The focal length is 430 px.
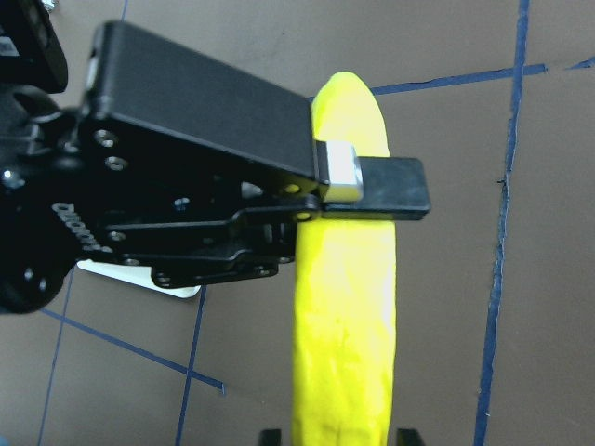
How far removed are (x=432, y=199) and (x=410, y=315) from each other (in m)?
0.12

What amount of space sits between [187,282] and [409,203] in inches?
3.86

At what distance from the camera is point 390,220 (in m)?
0.15

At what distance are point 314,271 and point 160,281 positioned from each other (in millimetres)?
76

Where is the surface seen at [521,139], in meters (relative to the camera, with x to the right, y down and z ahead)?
(0.213, -0.078, 0.411)

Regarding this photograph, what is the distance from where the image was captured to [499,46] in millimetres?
438

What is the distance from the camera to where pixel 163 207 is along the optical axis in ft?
0.45

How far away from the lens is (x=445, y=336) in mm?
422

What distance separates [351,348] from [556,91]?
1.263 ft

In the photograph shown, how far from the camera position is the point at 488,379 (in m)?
0.39

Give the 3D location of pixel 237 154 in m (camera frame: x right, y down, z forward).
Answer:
(-0.016, -0.017, 0.111)

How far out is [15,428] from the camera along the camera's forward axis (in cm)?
91.4

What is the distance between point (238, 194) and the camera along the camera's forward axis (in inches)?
5.27

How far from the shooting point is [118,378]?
0.72 meters

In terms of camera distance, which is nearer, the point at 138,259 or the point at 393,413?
the point at 138,259

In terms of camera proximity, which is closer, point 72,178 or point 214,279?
point 72,178

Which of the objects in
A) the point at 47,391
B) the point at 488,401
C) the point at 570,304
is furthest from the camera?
the point at 47,391

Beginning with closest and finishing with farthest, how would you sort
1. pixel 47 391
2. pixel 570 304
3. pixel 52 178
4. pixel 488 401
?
pixel 52 178, pixel 570 304, pixel 488 401, pixel 47 391

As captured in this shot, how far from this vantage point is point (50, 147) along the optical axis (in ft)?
0.40

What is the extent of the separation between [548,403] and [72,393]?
0.79 m

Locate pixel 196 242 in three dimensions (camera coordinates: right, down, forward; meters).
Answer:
(-0.036, 0.007, 0.154)

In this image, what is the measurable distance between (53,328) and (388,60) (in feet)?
2.70

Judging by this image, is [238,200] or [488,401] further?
[488,401]
